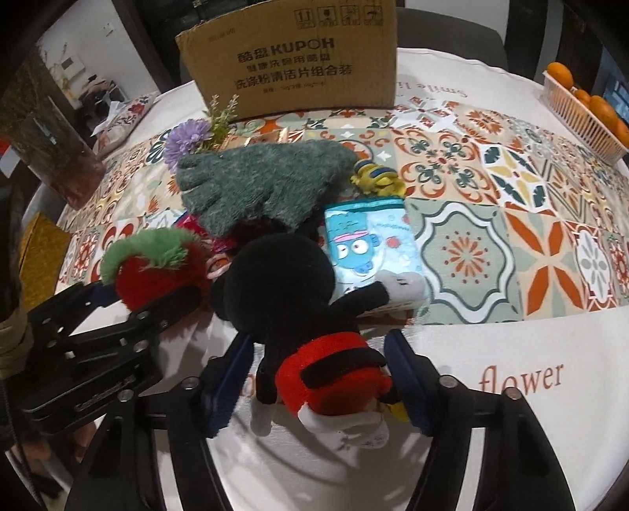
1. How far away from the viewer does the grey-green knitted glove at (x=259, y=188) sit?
0.135 meters from the camera.
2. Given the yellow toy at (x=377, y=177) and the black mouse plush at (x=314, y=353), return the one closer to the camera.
It looks like the black mouse plush is nearer.
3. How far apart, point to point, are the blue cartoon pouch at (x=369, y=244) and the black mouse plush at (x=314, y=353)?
Best guess: 0.076 meters.
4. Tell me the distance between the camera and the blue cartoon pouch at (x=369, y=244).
Looks like 0.136 meters.
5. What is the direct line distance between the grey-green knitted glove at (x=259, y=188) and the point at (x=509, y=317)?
The distance is about 0.189 meters.
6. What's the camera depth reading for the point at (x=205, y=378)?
Approximately 0.076 meters.
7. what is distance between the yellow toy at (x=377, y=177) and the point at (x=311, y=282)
Looks like 0.079 meters.
